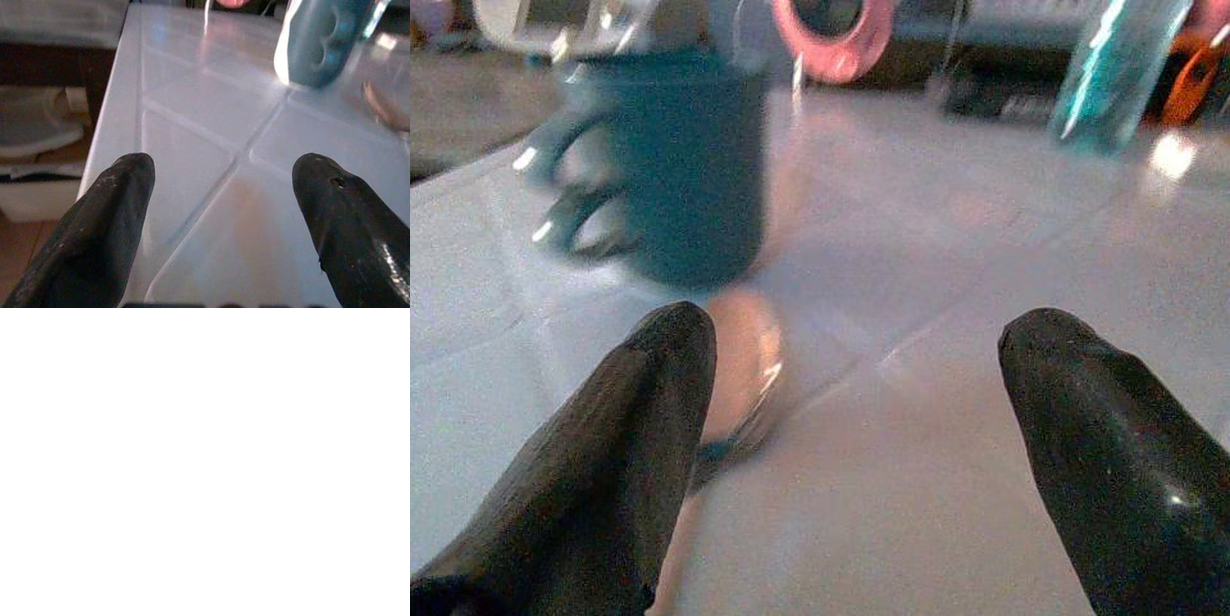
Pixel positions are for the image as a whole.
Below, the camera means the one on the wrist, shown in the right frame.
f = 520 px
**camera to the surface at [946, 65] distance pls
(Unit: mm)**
Around 616 mm

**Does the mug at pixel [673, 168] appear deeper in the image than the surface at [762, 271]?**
No

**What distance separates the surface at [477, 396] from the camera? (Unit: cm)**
Around 17.5 cm

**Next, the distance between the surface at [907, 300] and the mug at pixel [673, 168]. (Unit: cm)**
Around 11.3 cm

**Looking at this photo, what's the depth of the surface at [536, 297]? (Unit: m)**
Around 0.228 m

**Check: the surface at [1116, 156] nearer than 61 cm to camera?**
Yes

